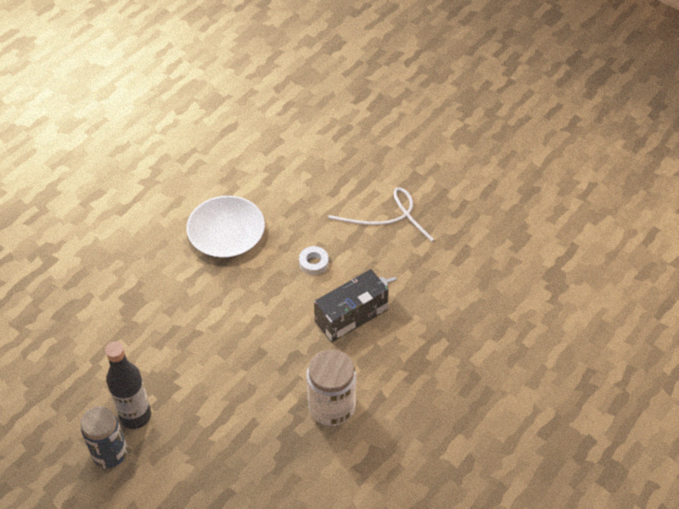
Query: Compute the depth of the box at (350, 305) in camera coordinates. [feet] Use a full sentence.
Result: Relative to the camera, the box at (350, 305) sits at a depth of 6.7 feet.
Query: camera to the bowl at (225, 226) distance pls
[feet] Use a full sentence.
Result: The depth at the bowl at (225, 226) is 7.4 feet.
Query: From where this photo was taken, how far away is the point at (224, 226) in feet? Use a full sentence.
Result: The range from the camera to the point at (224, 226) is 7.4 feet.
Query: Can you estimate how far the box at (350, 305) is from the bottle at (126, 388) in feet? Use a full sentence.
Result: The direct distance between the bottle at (126, 388) and the box at (350, 305) works out to 1.5 feet.
Query: What distance separates the point at (435, 142) from the bowl at (225, 226) in feet? Use a full sentence.
Result: As the crow flies, the point at (435, 142) to the bowl at (225, 226) is 1.7 feet.
Query: What's the distance from my viewpoint to the bottle at (126, 388) in feet? Use a full sentence.
Result: The distance from the camera to the bottle at (126, 388) is 6.1 feet.
Query: How much is the distance from the point at (110, 335) to the point at (210, 237) in feet? Use a full sentence.
Result: The point at (210, 237) lies at a distance from the point at (110, 335) of about 1.0 feet.
Query: Range to the point at (450, 358) in feet? Use a full sentence.
Result: The point at (450, 358) has a depth from the camera of 6.8 feet.
